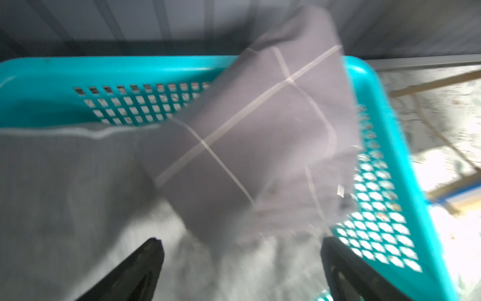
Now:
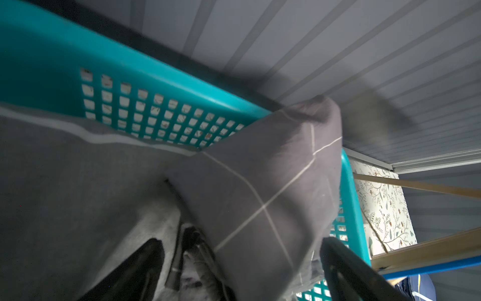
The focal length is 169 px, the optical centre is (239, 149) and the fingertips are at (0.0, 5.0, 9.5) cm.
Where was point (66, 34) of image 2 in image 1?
[50, 68]
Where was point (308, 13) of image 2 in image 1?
out of view
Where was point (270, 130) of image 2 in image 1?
[230, 74]
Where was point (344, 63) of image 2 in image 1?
out of view
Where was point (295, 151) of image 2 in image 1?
[249, 82]
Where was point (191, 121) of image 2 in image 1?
[183, 96]
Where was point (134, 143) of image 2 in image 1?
[127, 129]
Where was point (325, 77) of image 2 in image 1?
out of view
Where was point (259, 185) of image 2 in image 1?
[198, 127]
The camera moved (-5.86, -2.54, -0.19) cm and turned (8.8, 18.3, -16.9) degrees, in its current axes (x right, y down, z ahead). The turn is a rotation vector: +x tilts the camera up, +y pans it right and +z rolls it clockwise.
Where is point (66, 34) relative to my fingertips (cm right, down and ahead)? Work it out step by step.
Match in image 1: (50, 68)
Lens distortion: small
Corrected for the turn = (50, 68) rotated by (-8.8, -18.3, 16.9) degrees = (-51, -16)
Shift in x = -51 - 66 = -117 px
Pixels from centre = -51 - 239 = -290 px
Depth = (focal length × move right - pixels from centre × move ahead) / shift = (169 × (-5.86) - (-290) × (-0.19)) / (-117) = (-990.34 - 55.1) / (-117) = -1045.44 / (-117) = 8.9 cm
Right of the camera ≈ -9.1 cm
Down from the camera ≈ -5.7 cm
Offset = (right, down, depth) - fingertips = (-9.1, -5.7, 8.9) - (0.0, 5.0, 9.5) = (-9.1, -10.7, -0.6) cm
Between the fingers? no
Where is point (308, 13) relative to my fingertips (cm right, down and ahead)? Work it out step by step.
Match in image 1: out of view, so can't triangulate
Depth ≈ 16.9 cm
Right of the camera ≈ 6.9 cm
Down from the camera ≈ -12.8 cm
Offset = (right, down, depth) - fingertips = (6.9, -12.8, 16.9) - (0.0, 5.0, 9.5) = (6.9, -17.8, 7.4) cm
Between the fingers? no
